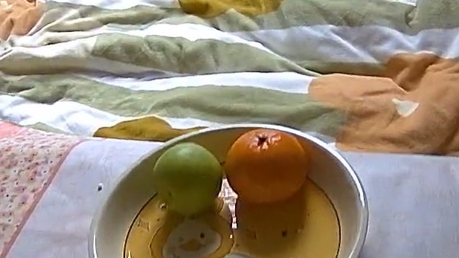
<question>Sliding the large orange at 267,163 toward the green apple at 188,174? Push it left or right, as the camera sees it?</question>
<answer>Left</answer>
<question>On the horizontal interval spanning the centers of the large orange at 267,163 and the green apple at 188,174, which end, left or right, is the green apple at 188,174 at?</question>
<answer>Left</answer>
